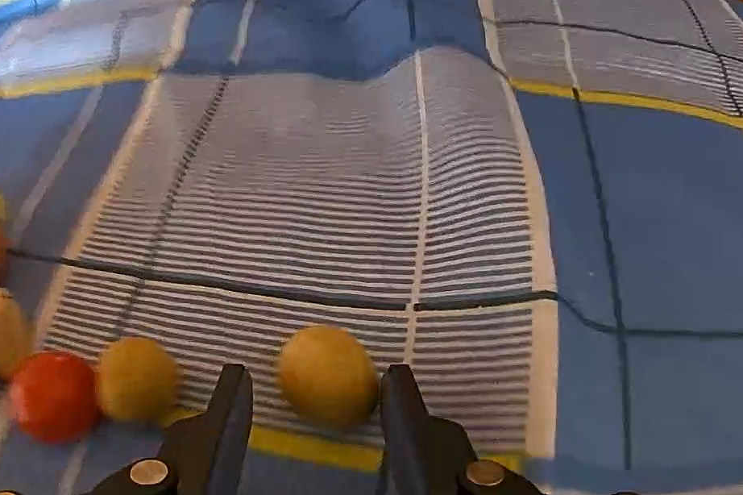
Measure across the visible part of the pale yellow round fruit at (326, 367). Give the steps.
True size ≈ 2.7 cm
Endpoints: (326, 325), (326, 426)
Size in pixels = 426 - 325 = 101 px
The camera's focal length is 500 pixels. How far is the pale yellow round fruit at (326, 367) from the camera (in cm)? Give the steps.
Depth = focal length × true size / size in pixels = 500 × 2.7 / 101 = 13.4 cm
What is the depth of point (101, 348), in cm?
15.9
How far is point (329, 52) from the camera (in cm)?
22.1
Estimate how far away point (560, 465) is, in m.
0.104
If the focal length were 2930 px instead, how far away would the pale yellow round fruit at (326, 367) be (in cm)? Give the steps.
Depth = focal length × true size / size in pixels = 2930 × 2.7 / 101 = 78.3 cm
